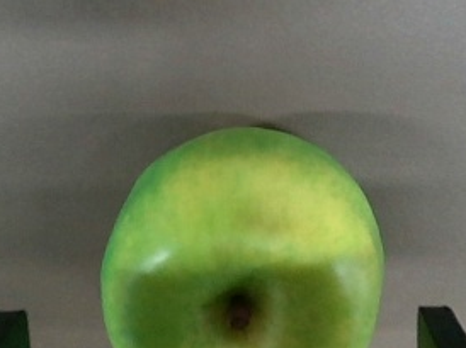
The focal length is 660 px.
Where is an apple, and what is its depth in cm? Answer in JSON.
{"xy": [244, 275], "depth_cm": 15.9}
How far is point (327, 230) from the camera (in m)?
0.167
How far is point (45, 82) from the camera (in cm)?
21.8
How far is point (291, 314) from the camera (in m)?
0.161
